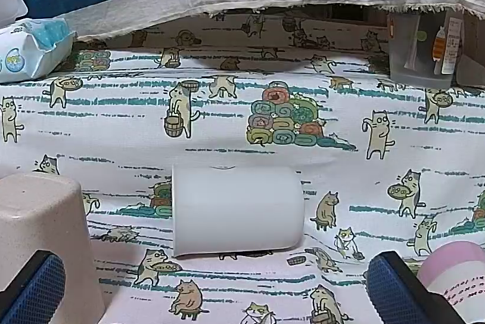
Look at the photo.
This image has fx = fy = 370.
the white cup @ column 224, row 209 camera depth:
29.0 cm.
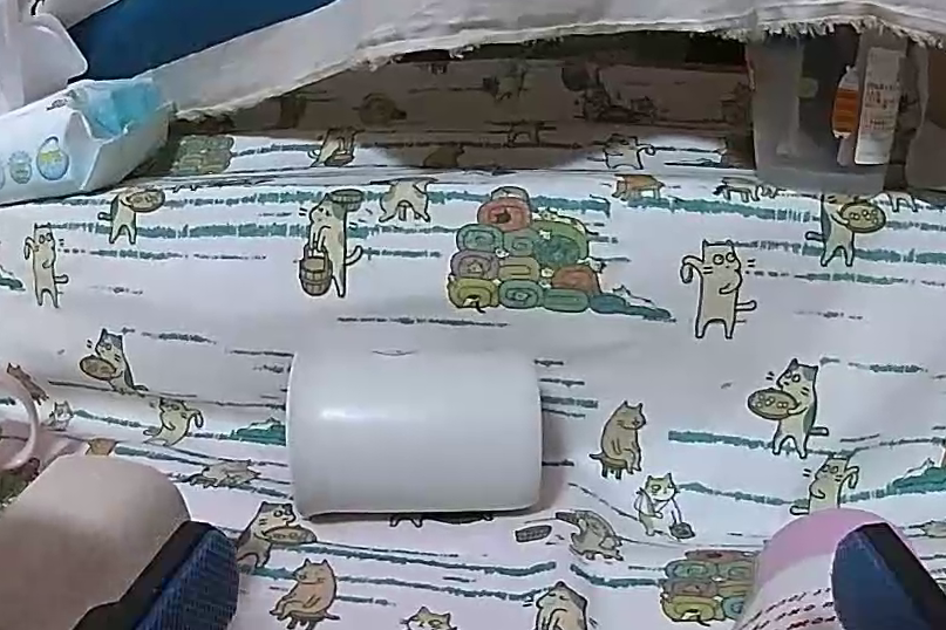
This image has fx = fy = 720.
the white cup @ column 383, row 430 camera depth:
30.1 cm.
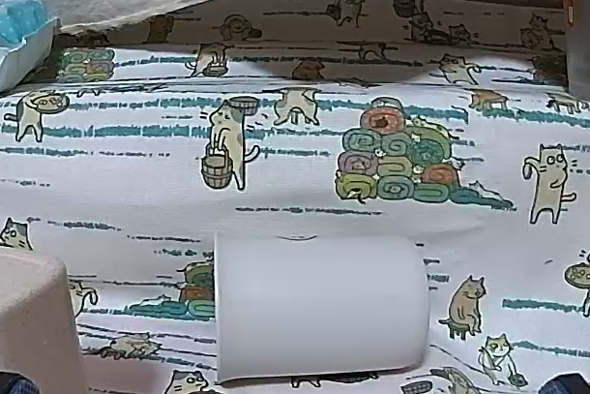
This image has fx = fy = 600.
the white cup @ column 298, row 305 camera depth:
29.1 cm.
